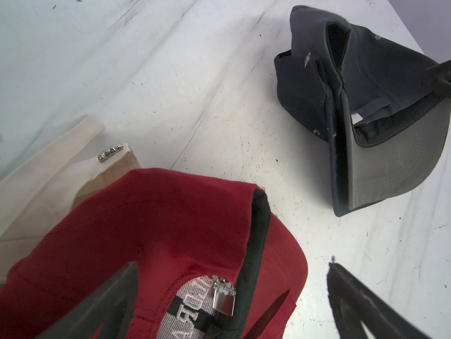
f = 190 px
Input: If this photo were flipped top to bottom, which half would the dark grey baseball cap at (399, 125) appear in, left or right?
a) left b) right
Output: b
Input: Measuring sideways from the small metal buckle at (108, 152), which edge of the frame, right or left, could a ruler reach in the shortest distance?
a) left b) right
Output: a
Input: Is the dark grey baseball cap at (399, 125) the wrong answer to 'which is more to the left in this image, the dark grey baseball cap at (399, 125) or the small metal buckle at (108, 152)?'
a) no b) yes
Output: b
